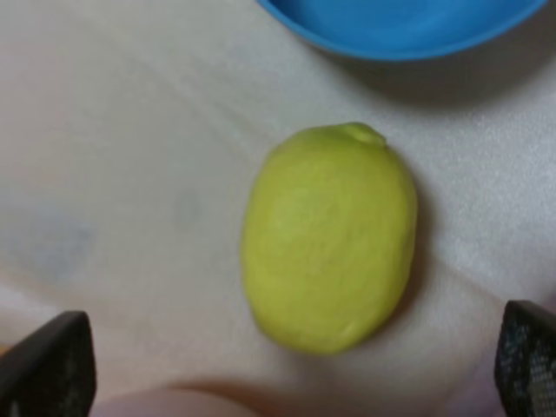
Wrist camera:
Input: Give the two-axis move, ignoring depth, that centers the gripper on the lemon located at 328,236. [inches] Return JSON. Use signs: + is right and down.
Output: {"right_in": 0.5, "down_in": -0.3}
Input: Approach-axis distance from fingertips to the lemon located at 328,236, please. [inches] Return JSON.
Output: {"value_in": 1.5}
